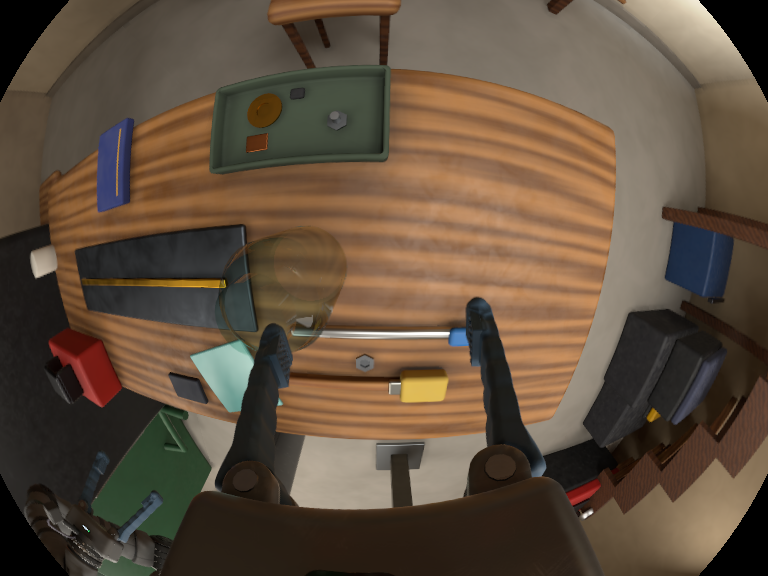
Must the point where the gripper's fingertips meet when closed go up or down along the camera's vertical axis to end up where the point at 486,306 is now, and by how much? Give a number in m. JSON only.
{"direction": "up", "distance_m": 0.018}

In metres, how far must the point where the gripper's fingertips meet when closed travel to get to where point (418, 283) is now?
0.21

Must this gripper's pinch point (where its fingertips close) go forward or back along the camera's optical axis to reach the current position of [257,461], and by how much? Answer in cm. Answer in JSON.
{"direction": "back", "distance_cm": 10.5}

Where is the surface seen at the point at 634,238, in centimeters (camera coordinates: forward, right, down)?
(117.9, 177.5, -35.1)

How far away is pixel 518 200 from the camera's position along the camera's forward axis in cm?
33.8

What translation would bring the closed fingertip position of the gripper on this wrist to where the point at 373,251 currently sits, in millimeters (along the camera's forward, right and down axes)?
(187, -9, -82)

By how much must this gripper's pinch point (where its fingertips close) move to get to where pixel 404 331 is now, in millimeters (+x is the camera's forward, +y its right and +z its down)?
(211, 37, 36)

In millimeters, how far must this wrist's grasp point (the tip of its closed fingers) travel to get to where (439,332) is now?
234

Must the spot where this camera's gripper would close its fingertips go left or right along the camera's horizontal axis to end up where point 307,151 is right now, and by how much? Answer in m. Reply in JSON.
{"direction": "left", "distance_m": 0.099}

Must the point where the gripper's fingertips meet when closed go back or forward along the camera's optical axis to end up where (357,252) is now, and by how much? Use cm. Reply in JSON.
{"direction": "forward", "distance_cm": 18.7}

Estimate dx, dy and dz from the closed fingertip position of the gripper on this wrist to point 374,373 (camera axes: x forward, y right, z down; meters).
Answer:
(0.255, -0.010, 0.118)

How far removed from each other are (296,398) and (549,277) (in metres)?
0.52

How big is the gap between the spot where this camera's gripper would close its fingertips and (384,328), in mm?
216

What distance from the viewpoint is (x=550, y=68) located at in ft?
2.82

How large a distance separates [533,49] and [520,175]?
56.59 inches

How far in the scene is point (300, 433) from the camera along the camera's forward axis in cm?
48.5

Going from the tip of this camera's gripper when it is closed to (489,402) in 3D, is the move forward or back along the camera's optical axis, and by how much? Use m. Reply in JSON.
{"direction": "back", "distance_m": 0.087}

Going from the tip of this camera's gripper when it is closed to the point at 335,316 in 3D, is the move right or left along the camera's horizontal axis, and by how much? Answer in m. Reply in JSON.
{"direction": "left", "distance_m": 0.069}

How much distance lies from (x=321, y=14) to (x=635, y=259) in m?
2.23

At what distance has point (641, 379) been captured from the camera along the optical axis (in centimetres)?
112.1
